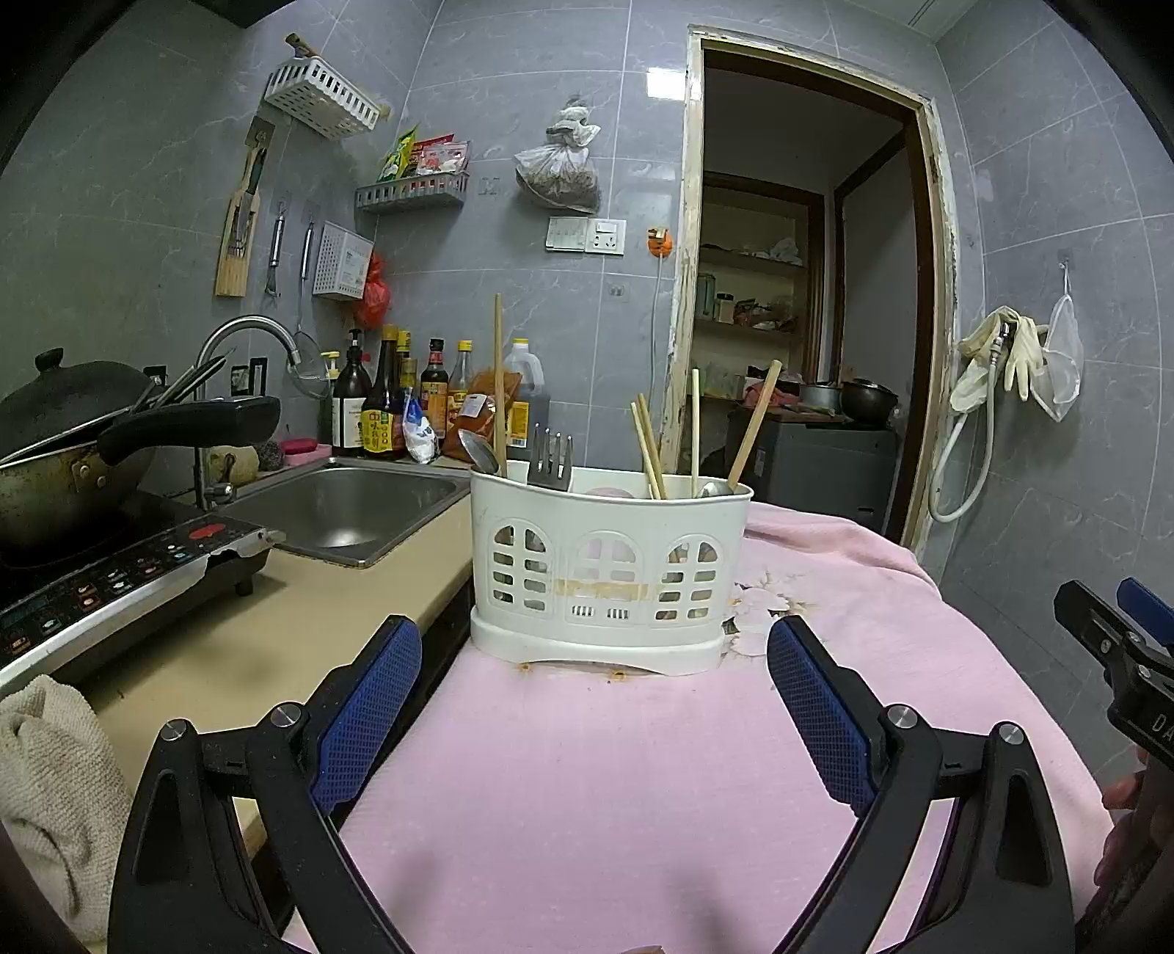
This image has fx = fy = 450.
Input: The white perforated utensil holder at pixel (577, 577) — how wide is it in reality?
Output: 17.7 cm.
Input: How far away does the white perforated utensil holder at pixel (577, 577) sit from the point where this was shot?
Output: 27.7 cm.
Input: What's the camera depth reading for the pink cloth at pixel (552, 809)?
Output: 17.4 cm.
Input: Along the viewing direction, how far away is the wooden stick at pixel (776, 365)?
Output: 30.2 cm.
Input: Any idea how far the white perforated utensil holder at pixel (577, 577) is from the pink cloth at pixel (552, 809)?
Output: 14.1 cm.
